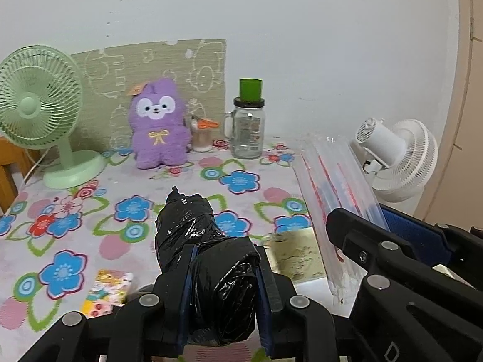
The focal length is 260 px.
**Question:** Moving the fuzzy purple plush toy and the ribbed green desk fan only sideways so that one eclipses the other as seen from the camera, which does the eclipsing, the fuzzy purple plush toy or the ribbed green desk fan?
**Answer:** the ribbed green desk fan

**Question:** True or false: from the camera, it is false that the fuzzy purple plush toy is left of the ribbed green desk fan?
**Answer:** true

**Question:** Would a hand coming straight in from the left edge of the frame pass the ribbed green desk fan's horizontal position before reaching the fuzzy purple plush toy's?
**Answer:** yes

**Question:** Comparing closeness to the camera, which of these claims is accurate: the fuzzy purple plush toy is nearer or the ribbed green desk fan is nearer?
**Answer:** the ribbed green desk fan is nearer

